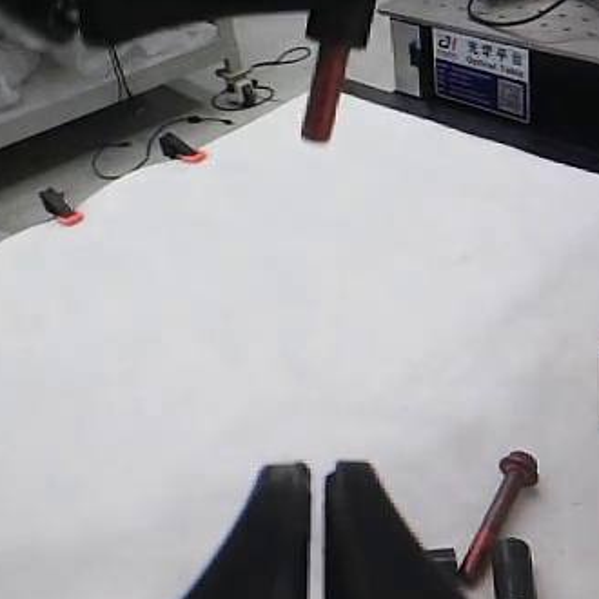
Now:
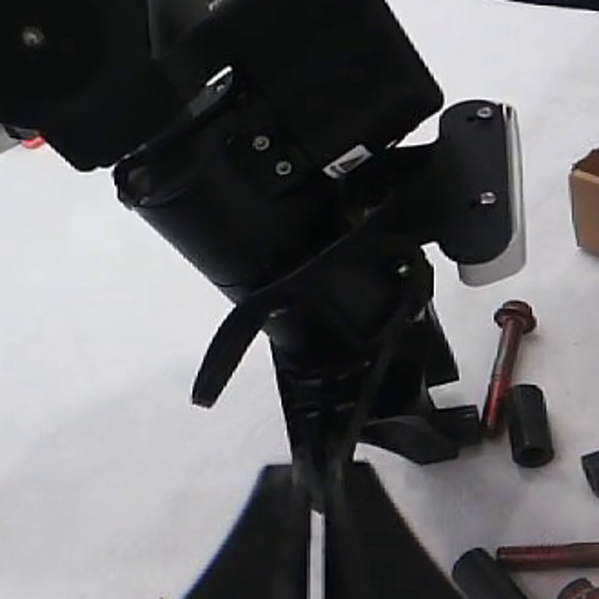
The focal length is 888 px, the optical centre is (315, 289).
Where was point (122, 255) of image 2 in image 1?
[139, 343]
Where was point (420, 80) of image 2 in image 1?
moved
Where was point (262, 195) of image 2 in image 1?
moved
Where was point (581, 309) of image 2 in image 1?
[583, 469]
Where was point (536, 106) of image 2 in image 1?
[557, 261]
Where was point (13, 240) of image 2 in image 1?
[34, 312]
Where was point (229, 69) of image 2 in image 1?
moved
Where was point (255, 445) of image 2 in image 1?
hidden
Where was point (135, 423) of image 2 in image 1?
[128, 516]
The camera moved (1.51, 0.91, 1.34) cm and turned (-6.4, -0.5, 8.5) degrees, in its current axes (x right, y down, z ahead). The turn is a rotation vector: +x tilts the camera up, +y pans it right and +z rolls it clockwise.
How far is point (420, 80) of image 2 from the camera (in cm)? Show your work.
In image 1: it moved, so can't triangulate
Estimated depth ≈ 25.0 cm
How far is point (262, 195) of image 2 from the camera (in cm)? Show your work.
In image 1: it moved, so can't triangulate
Estimated depth ≈ 26.9 cm
